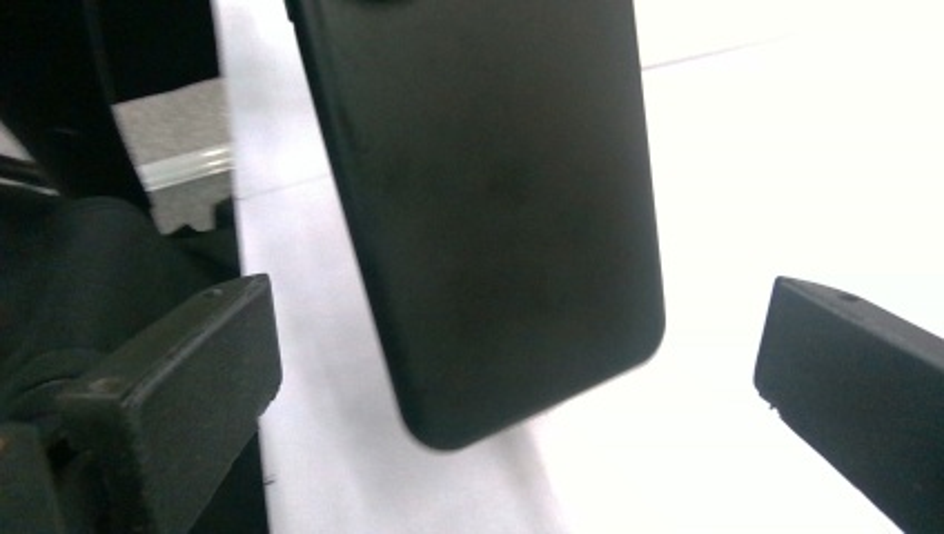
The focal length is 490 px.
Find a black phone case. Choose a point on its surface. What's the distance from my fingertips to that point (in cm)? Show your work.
Where the fingertips would meet: pixel (509, 294), depth ≈ 11.2 cm
Black phone case: pixel (477, 94), depth ≈ 10.1 cm
Forward = object depth - fingertip depth = 10.1 - 11.2 = -1.1 cm
Right of the fingertips ≈ -0.7 cm
Down from the fingertips ≈ -4.2 cm
Distance = √(forward² + right² + down²) = √((-1.1)² + (-0.7)² + (-4.2)²) = 4.4 cm
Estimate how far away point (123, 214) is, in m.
0.277
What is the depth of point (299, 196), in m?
0.260
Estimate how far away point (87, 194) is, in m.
0.402
